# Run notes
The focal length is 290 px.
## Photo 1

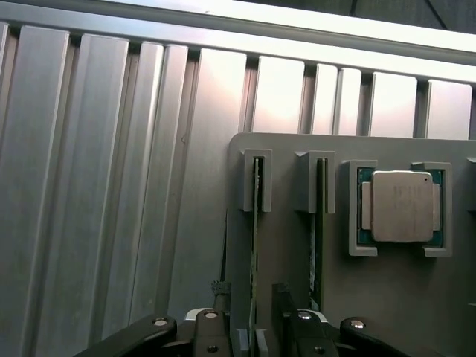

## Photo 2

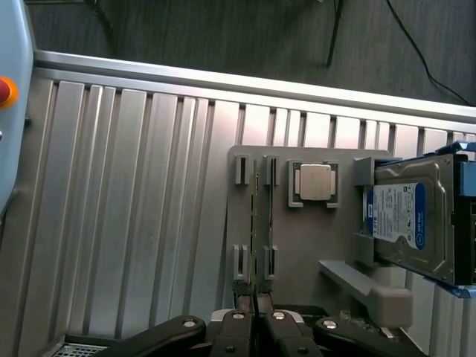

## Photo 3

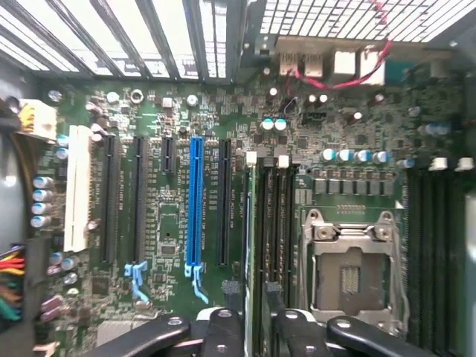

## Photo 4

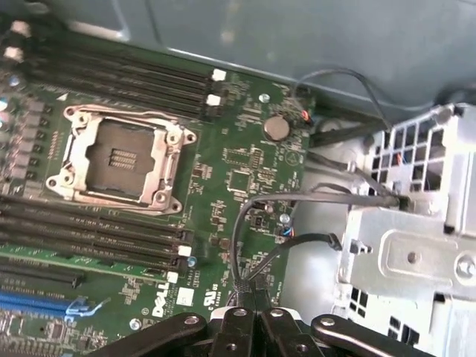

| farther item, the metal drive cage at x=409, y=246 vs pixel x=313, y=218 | pixel x=313, y=218 |
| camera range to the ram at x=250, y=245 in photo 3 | 209 mm |
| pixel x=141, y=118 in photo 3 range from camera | 216 mm |
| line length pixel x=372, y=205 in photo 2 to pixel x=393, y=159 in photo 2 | 57 mm |
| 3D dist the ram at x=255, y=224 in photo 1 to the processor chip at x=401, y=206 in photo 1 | 91 mm |
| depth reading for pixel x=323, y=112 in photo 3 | 215 mm |
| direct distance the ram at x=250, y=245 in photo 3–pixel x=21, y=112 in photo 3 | 175 mm |
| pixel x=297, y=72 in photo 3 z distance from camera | 209 mm |
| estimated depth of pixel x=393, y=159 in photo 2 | 333 mm |
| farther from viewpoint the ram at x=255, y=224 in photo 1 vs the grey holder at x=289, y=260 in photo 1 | the grey holder |
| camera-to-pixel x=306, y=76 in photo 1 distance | 202 mm |
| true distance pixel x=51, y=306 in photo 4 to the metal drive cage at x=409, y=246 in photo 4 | 239 mm |
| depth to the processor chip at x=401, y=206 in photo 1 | 174 mm |
